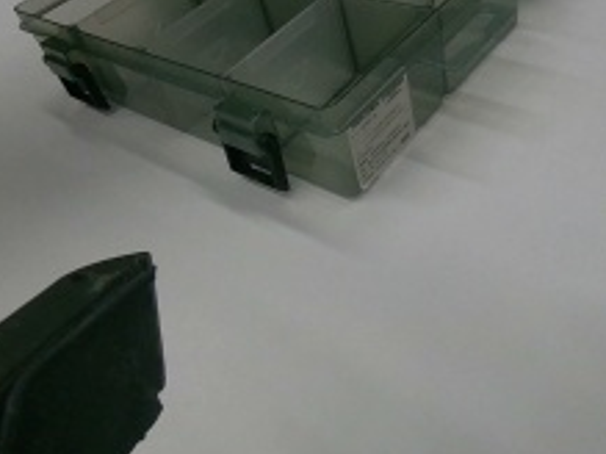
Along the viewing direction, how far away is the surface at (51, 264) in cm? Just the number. 23.5
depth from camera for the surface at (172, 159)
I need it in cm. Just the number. 26.1
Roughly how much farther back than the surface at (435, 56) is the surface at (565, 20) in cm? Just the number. 3.9
